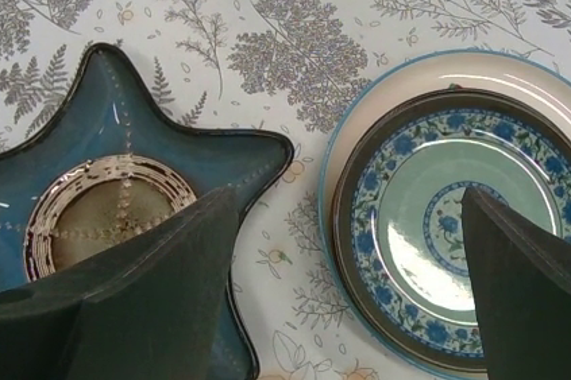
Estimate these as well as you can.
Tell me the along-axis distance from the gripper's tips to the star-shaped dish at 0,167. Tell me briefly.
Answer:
The star-shaped dish at 0,167 is 0.10 metres ahead.
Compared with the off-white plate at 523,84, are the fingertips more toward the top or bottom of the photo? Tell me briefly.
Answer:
The fingertips are closer to the bottom edge than the off-white plate at 523,84.
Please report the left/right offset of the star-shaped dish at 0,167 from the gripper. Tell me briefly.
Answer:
Approximately 0.20 metres left.
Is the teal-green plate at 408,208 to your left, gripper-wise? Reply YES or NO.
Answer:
NO
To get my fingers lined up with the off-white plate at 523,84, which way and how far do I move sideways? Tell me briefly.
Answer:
Should be 0.11 metres right.
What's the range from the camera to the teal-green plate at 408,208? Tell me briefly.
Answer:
0.30 metres or so.
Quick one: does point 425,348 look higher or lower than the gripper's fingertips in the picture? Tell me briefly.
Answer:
Point 425,348 is lower in the picture.
